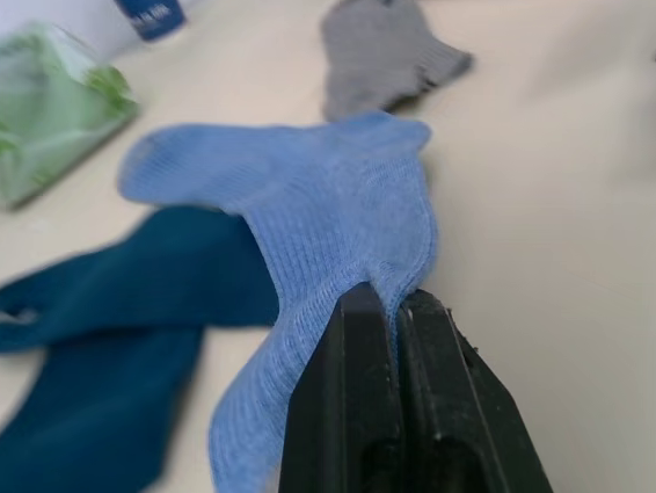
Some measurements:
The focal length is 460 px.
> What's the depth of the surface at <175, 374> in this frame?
About 7.2 in.
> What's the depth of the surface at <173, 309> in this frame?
About 8.1 in.
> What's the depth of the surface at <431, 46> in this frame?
About 11.9 in.
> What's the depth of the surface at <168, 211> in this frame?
About 9.8 in.
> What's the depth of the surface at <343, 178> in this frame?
About 7.0 in.
